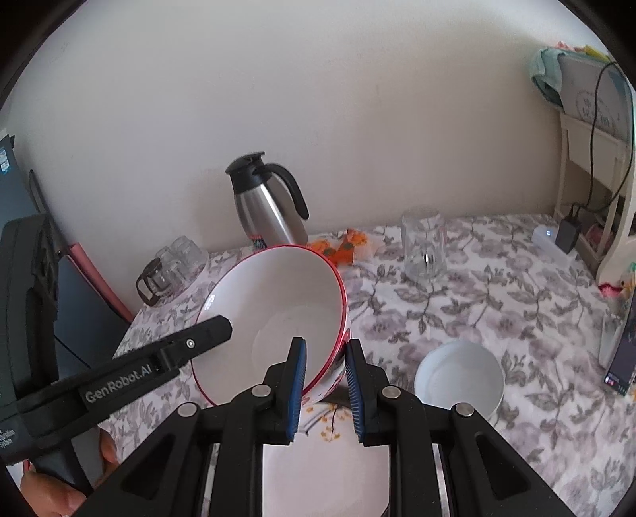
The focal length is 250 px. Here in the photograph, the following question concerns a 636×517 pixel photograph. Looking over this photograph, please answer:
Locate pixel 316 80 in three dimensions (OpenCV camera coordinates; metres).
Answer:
(-0.012, -0.428, 0.393)

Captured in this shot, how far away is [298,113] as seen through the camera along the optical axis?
45.3 cm

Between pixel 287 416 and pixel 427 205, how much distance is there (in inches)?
23.28

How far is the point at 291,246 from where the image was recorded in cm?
16.0

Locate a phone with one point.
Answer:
(620, 350)

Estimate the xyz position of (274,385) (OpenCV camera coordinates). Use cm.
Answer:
(-1.8, 4.0, 8.6)

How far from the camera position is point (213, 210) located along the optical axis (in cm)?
67.2

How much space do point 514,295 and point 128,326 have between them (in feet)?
6.50

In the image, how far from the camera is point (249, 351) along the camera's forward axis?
185 millimetres

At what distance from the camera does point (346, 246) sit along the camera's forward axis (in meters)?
0.50

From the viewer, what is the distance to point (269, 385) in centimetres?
8.6

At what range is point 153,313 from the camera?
642 millimetres

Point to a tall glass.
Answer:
(423,246)

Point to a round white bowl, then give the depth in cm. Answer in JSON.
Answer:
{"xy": [459, 378], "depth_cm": 26.4}

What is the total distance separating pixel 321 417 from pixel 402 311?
8.60 inches

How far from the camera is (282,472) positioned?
0.25 m

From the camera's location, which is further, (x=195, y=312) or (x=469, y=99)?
(x=195, y=312)

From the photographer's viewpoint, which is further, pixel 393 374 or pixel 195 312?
pixel 195 312

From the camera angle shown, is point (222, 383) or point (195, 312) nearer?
point (222, 383)

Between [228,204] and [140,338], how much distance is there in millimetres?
488
